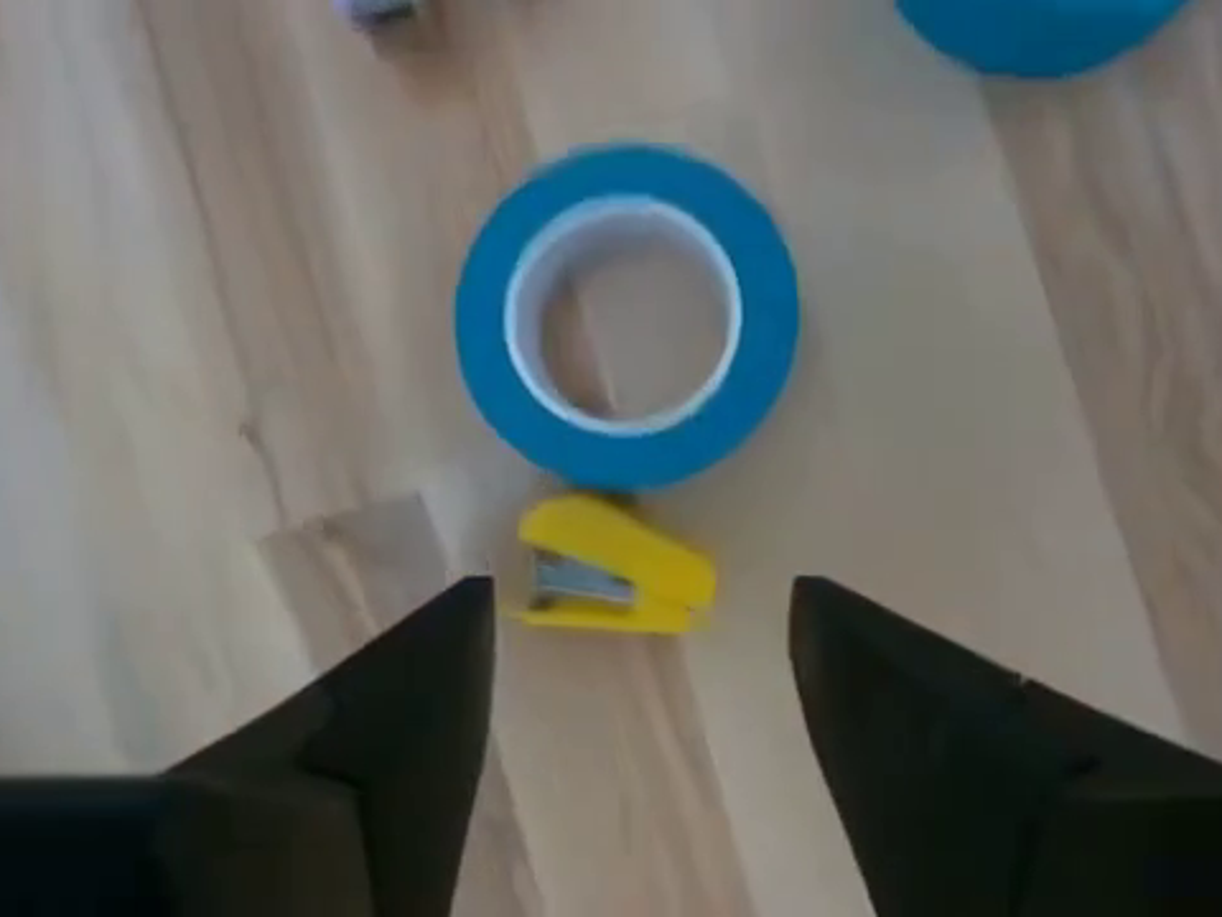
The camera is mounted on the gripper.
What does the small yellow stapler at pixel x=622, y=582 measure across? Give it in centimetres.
Around 2.3cm, I'd say.

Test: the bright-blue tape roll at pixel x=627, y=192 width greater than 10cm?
no

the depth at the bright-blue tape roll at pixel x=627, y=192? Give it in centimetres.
Looks like 14.5cm.

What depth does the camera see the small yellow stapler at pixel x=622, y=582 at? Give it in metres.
Maybe 0.155m.

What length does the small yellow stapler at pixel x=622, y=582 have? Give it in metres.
Looks like 0.034m.

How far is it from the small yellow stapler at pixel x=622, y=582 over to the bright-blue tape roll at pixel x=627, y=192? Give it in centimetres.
Around 7.1cm.

